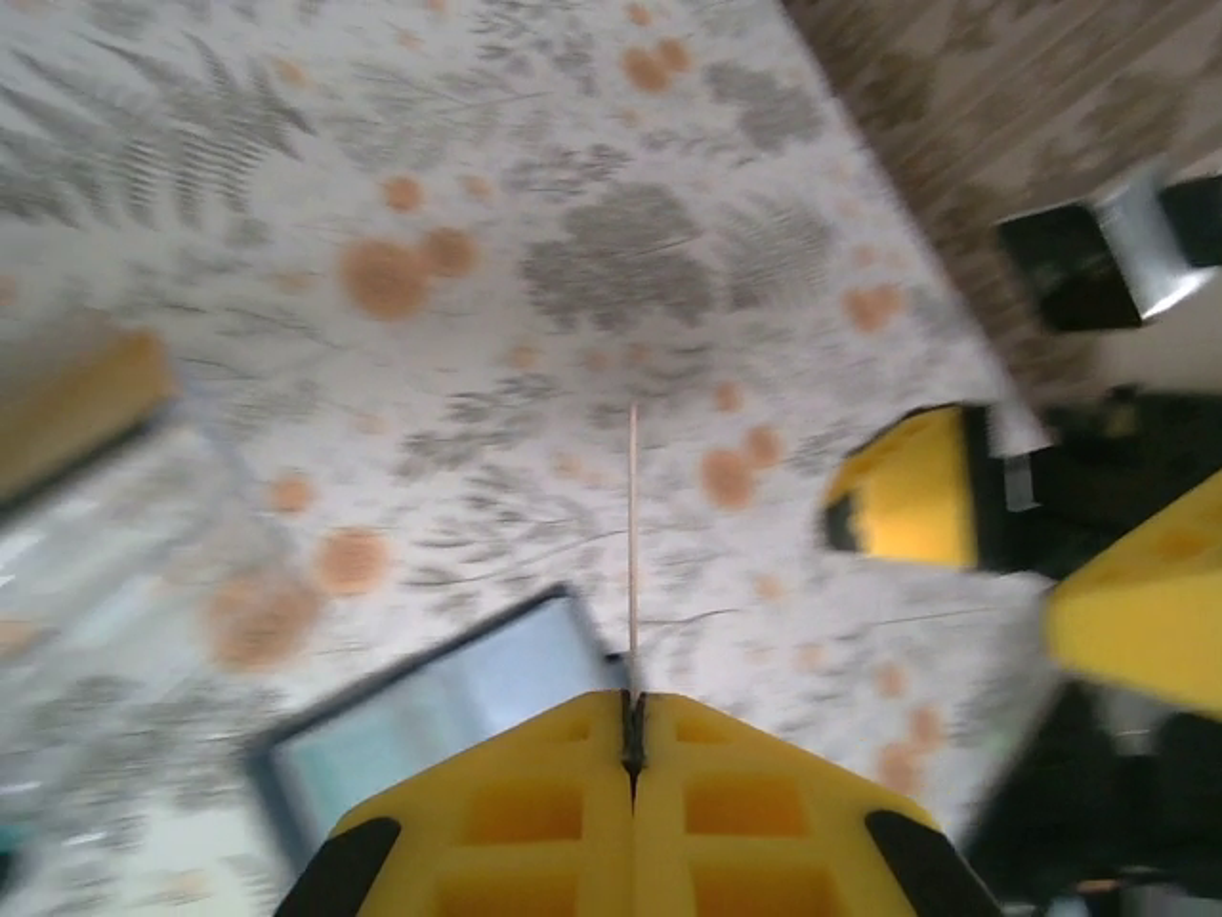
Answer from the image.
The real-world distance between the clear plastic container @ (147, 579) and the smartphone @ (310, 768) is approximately 9.4 cm.
